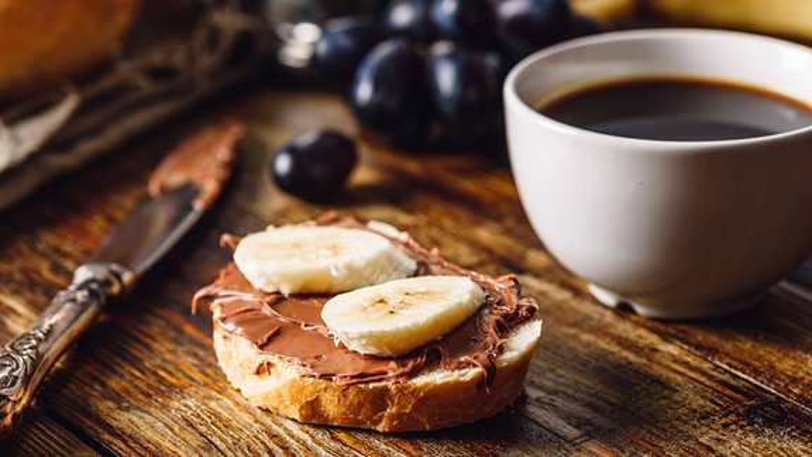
Please estimate how far the banana slice at <319, 260> lies from the dark grape at <392, 93>.
=> 124 mm.
The dark grape at <392, 93> nearer to the lens than the open-faced sandwich? (yes/no)
=> No.
What's the range from the camera to the spot at pixel <487, 184>?
=> 473 mm.
Which is farther away in this picture, the spot at pixel <47, 248> or the spot at pixel <664, 356>?
=> The spot at pixel <47, 248>.
